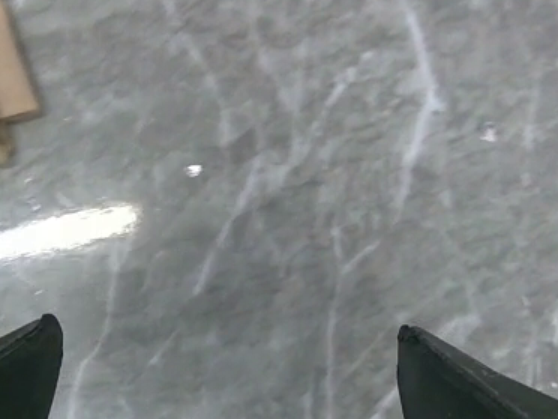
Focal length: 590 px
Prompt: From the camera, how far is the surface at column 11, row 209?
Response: around 11.7 inches

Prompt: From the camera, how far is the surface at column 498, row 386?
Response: around 4.0 inches

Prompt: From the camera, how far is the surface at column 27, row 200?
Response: around 11.7 inches

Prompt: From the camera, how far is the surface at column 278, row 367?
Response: around 12.7 inches

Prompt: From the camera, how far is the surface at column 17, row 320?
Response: around 11.5 inches

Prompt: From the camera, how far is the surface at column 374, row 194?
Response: around 13.5 inches

